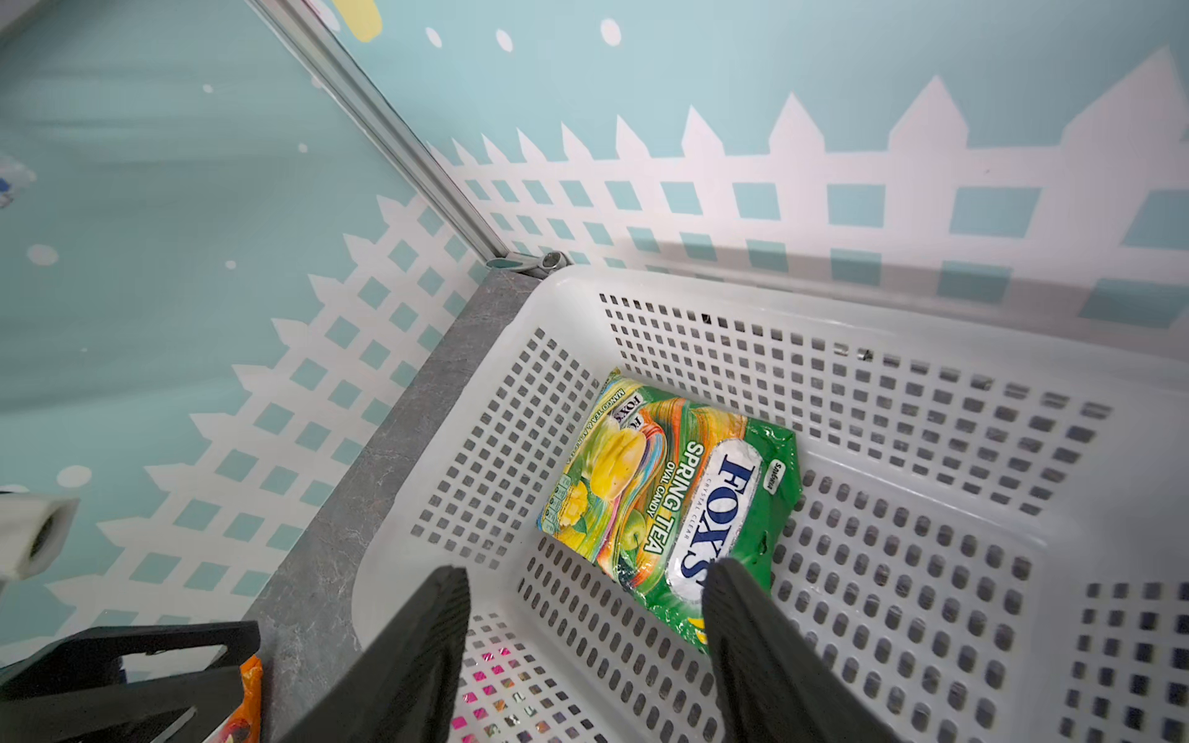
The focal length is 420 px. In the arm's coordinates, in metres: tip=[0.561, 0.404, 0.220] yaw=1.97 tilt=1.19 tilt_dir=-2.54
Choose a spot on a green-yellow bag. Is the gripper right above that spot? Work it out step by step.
Green-yellow bag: pixel (670, 502)
Spot straight below the gripper: (749, 672)
Error right in the image ≈ -0.026 m
Error up in the image ≈ 0.086 m
Image right, in the arm's axes = (cos(yaw), sin(yaw)) = (cos(1.97), sin(1.97)) = (-0.389, 0.921)
Image up, in the arm's axes = (-sin(yaw), cos(yaw)) = (-0.921, -0.389)
Move = error right × image right + error up × image up = -0.026 × (-0.389, 0.921) + 0.086 × (-0.921, -0.389) = (-0.069, -0.057) m
Goal = tip + move = (0.561, 0.404) + (-0.069, -0.057) = (0.492, 0.347) m
Length of the move = √((-0.069)² + (-0.057)²) = 0.089 m
Lined up (within 0.02 m)? 0.089 ≥ 0.02, so no
